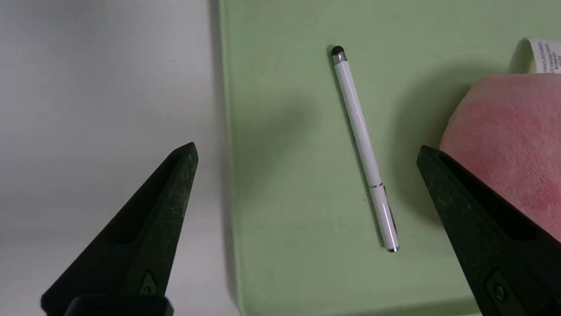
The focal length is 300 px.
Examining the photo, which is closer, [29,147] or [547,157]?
[547,157]

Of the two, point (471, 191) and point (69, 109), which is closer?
point (471, 191)

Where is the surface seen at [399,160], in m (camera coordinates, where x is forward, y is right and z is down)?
(0.205, 0.083, 0.001)

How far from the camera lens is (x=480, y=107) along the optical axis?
16.6cm

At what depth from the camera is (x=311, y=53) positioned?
0.636 feet

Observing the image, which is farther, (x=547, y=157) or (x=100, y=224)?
(x=100, y=224)

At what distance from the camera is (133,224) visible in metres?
0.079

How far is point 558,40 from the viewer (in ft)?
0.707

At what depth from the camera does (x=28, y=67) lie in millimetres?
175

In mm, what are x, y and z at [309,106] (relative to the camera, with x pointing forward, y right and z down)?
(195, 19, -34)

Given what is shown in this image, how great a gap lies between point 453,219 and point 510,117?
9.4cm

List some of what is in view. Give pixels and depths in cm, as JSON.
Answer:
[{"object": "pen", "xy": [364, 148], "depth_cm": 19.8}]

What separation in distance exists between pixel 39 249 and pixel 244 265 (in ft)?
0.411

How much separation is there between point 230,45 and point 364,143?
0.106 metres

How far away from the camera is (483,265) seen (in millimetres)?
81

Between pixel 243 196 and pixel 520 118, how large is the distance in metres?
0.159

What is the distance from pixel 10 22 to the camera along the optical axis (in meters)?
0.173

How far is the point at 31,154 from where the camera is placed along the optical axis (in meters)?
0.177
